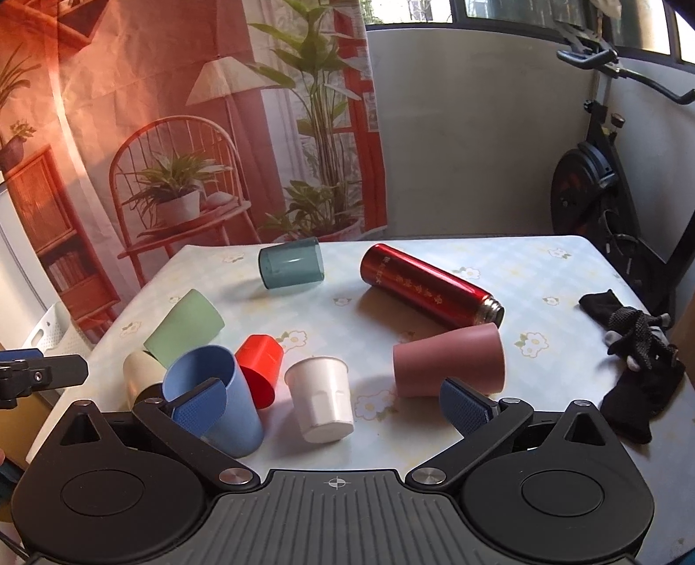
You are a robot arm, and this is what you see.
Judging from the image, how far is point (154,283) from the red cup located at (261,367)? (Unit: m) 0.423m.
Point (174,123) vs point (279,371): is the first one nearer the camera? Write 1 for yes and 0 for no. 0
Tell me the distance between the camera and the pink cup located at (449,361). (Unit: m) 0.279m.
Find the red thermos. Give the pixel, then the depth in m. (430,291), 0.377m
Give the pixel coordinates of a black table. I can't tell, because I don't see any black table.
